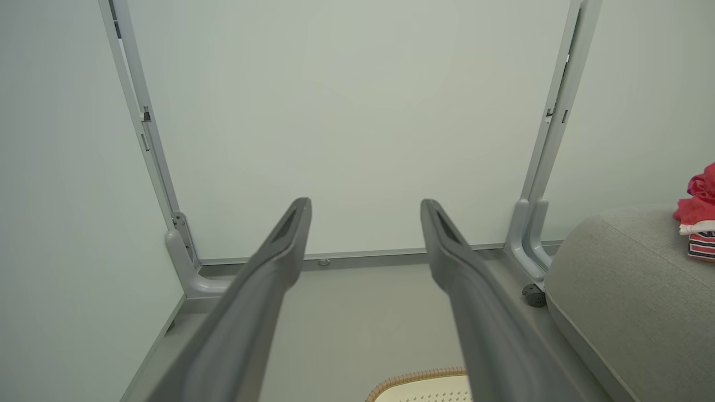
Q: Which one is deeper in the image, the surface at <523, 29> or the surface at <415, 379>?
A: The surface at <523, 29>.
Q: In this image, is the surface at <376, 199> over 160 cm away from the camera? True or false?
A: False.
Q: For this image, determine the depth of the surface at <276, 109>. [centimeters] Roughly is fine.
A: 62 cm.
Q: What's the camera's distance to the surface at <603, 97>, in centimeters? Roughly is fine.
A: 69 cm.
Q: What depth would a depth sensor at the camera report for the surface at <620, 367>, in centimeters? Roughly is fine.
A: 44 cm.
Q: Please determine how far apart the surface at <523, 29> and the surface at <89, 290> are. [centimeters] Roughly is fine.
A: 96 cm.
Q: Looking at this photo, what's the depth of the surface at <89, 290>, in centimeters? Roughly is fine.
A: 39 cm.
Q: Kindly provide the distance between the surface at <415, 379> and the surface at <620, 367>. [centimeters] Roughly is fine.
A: 36 cm.
